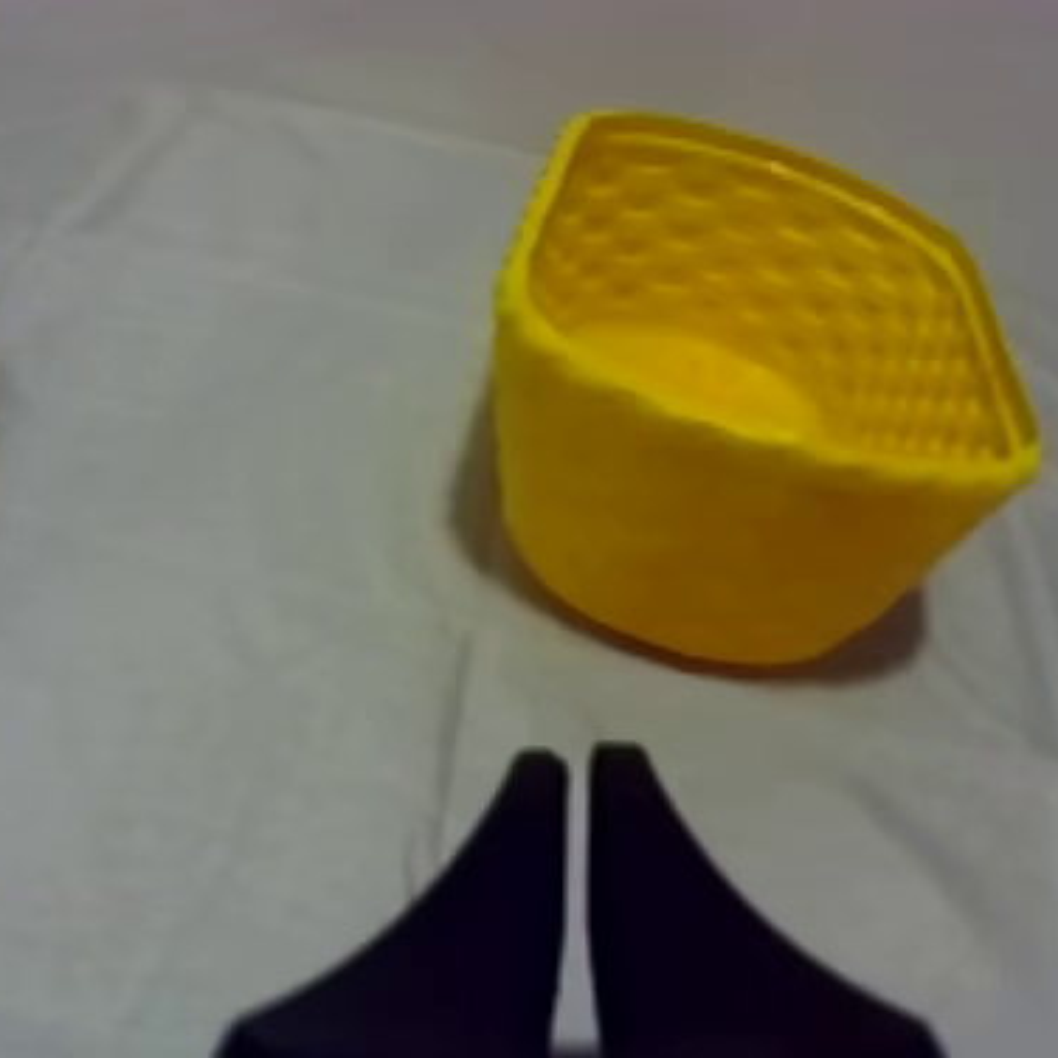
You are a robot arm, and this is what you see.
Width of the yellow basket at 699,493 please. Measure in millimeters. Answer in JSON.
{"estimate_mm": 157}
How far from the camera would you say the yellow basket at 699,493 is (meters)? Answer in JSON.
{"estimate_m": 0.304}
